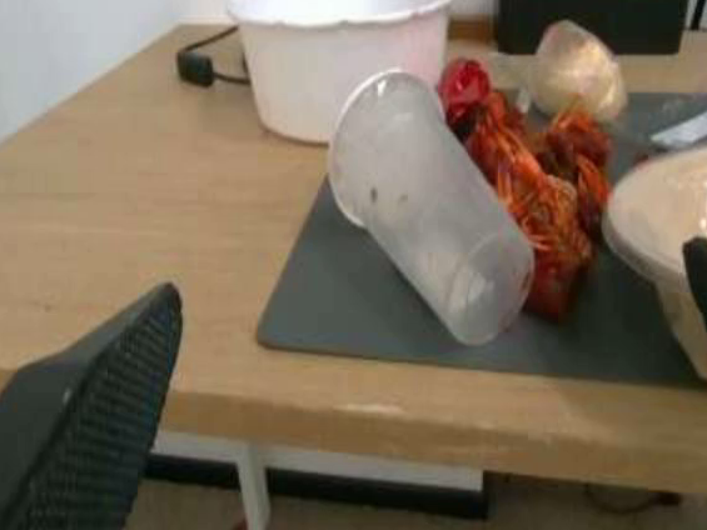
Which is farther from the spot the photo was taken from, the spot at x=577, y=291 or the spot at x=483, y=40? the spot at x=483, y=40
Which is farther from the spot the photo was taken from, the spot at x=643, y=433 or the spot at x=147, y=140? the spot at x=147, y=140
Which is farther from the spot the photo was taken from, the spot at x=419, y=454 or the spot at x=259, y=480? the spot at x=259, y=480
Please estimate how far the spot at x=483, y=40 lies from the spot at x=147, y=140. around 45.5 cm
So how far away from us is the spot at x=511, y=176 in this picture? around 40.1 cm
